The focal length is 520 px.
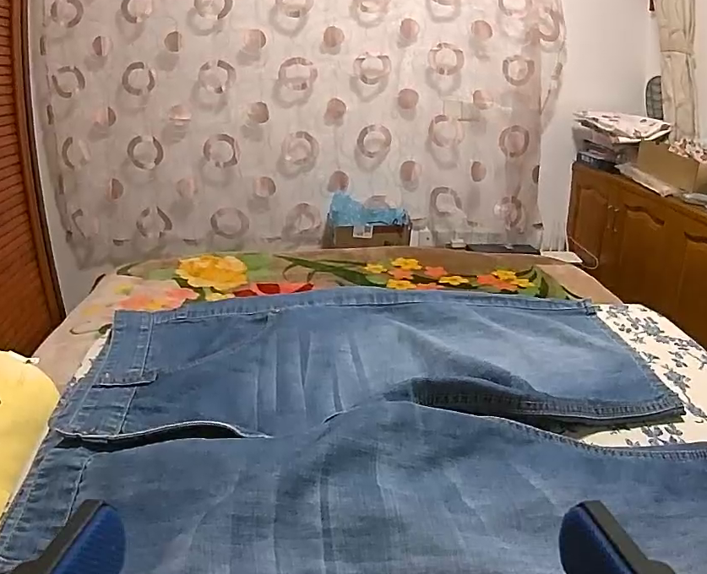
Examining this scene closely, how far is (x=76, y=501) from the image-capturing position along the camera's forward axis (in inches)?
10.44

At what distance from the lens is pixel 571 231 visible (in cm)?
239.0

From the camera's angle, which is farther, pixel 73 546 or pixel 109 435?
pixel 109 435

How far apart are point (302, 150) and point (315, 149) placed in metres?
0.05

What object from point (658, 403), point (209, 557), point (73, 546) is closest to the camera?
point (73, 546)

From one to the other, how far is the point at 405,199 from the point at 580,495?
2.04 metres

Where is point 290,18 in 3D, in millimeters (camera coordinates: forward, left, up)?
(1915, 245, 1106)

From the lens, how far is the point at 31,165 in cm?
110.1

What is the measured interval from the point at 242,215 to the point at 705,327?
1.86m

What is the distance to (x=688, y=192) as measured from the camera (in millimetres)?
1609

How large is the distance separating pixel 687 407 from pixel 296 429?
355 mm

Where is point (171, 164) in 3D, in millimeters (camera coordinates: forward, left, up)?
(2046, 751, 531)

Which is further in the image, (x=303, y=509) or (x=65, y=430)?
(x=65, y=430)

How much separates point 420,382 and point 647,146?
1.93 meters

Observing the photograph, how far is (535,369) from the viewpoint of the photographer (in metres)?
0.46

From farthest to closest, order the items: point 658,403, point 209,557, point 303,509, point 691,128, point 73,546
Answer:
point 691,128, point 658,403, point 303,509, point 209,557, point 73,546

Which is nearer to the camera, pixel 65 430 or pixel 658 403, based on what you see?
pixel 65 430

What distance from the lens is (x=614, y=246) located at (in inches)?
80.12

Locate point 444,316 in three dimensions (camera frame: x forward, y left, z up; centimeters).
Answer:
(55.1, -9.8, -3.0)

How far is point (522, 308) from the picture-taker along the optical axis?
573 millimetres

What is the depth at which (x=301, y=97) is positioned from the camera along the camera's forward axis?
2.04 meters

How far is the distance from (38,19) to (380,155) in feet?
5.33

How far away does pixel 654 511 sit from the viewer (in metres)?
0.28
